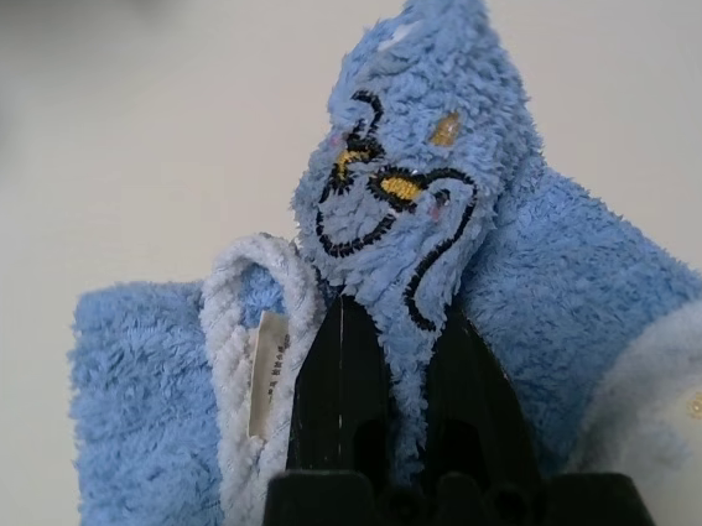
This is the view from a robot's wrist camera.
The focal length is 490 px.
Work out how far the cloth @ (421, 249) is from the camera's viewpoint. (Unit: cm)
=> It's 10.1 centimeters away.
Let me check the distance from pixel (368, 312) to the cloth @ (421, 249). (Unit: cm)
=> 1.7 centimeters
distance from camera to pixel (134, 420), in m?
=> About 0.113 meters from the camera.
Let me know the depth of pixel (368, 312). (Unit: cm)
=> About 10.4 centimeters.
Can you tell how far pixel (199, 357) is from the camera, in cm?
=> It's about 11.3 centimeters away.
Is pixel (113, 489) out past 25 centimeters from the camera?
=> no
